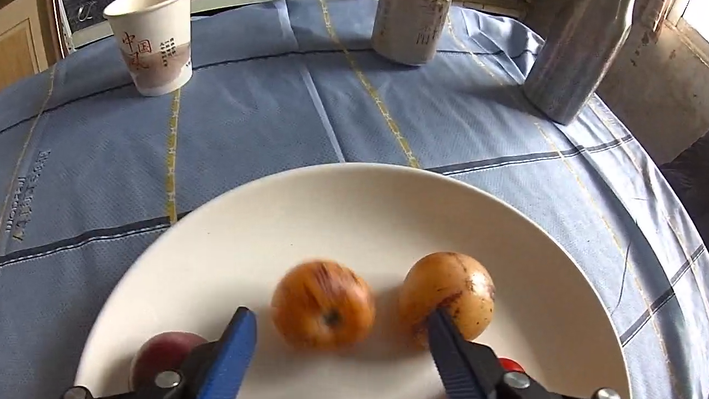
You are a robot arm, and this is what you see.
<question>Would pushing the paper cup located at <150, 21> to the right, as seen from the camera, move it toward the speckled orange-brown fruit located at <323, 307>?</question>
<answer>yes</answer>
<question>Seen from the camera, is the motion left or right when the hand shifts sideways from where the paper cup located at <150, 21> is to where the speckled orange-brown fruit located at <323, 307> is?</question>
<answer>right</answer>
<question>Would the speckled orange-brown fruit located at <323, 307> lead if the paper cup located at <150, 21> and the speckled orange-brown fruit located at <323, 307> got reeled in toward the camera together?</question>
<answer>yes</answer>
